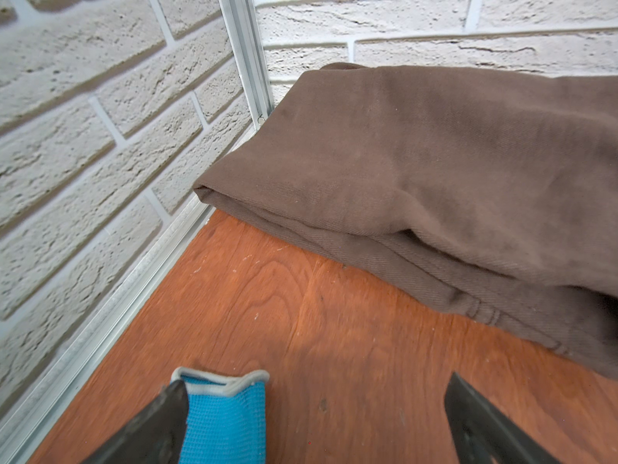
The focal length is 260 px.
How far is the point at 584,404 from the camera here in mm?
124

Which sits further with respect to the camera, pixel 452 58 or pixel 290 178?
pixel 452 58

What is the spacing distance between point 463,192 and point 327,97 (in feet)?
0.612

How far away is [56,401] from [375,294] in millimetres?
256

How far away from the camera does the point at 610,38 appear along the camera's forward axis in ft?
0.891

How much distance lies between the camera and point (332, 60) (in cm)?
38.2

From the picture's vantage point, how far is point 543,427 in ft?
0.398

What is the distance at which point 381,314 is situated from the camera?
17.2cm

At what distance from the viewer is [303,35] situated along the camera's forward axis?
14.80 inches

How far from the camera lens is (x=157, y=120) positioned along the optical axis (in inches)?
11.45

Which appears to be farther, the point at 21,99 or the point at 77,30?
the point at 77,30

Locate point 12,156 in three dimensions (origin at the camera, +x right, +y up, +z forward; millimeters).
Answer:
(-208, 50, 192)

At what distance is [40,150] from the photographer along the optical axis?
0.206 m

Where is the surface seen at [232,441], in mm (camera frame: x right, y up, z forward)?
(-38, -99, 131)

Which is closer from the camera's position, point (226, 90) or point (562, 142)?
point (562, 142)

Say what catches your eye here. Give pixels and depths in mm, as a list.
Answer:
- table (314, 321): 177 mm
- dark brown trousers (455, 180): 194 mm

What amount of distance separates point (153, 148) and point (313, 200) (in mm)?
195

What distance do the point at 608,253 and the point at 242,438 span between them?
0.205 meters
